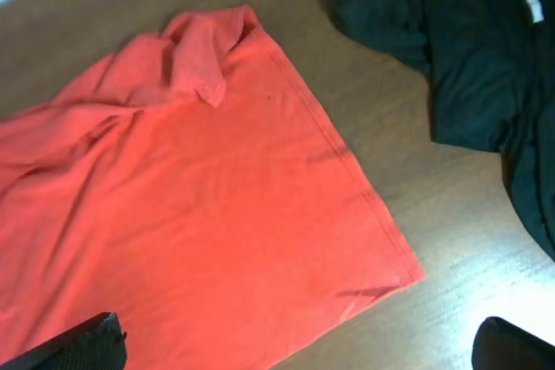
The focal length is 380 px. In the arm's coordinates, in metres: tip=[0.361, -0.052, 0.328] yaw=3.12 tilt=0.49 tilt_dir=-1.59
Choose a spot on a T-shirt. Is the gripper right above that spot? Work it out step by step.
T-shirt: pixel (166, 202)
Spot straight below the gripper: (298, 244)
Error right in the image ≈ -0.153 m
Error up in the image ≈ 0.047 m
Image right, in the arm's axes = (cos(yaw), sin(yaw)) = (cos(3.12), sin(3.12)) = (-1.000, 0.022)
Image up, in the arm's axes = (-sin(yaw), cos(yaw)) = (-0.022, -1.000)
Move = error right * image right + error up * image up = -0.153 * (-1.000, 0.022) + 0.047 * (-0.022, -1.000) = (0.152, -0.050) m
Goal = tip + move = (0.361, -0.052) + (0.152, -0.050) = (0.513, -0.102) m
Length of the move = sqrt(0.152^2 + (-0.050)^2) = 0.160 m
Lined up (within 0.02 m)? 0.160 >= 0.02, so no
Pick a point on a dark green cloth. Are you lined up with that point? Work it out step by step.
Dark green cloth: pixel (526, 104)
Spot straight below the gripper: (298, 244)
Error right in the image ≈ 0.255 m
Error up in the image ≈ 0.160 m
Image right, in the arm's axes = (cos(yaw), sin(yaw)) = (cos(3.12), sin(3.12)) = (-1.000, 0.022)
Image up, in the arm's axes = (-sin(yaw), cos(yaw)) = (-0.022, -1.000)
Move = error right * image right + error up * image up = 0.255 * (-1.000, 0.022) + 0.160 * (-0.022, -1.000) = (-0.259, -0.154) m
Goal = tip + move = (0.361, -0.052) + (-0.259, -0.154) = (0.102, -0.206) m
Length of the move = sqrt((-0.259)^2 + (-0.154)^2) = 0.301 m
Lined up (within 0.02 m)? 0.301 >= 0.02, so no
